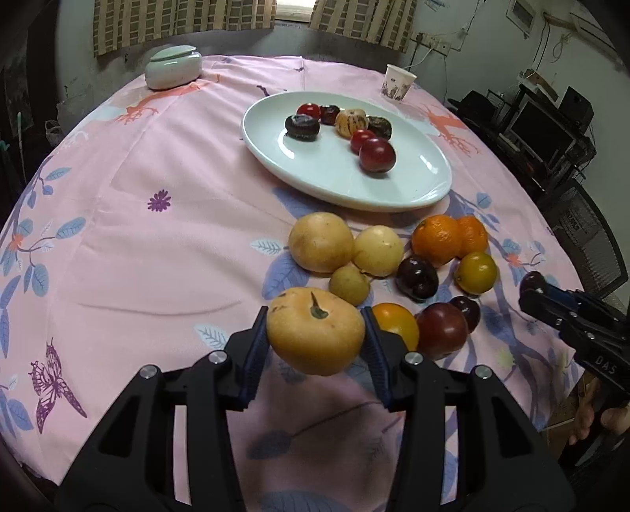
closer to camera: the pink table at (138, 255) or the yellow pear?
1. the yellow pear
2. the pink table
-> 1. the yellow pear
What's the grasp width for the yellow pear?
1. 4.3 centimeters
2. 43.4 centimeters
3. 20.0 centimeters
4. 9.2 centimeters
-> 1. 4.3 centimeters
Say how far the pink table is from the white plate at (393, 186).
1. 45.8 centimeters
2. 25.5 centimeters
-> 2. 25.5 centimeters
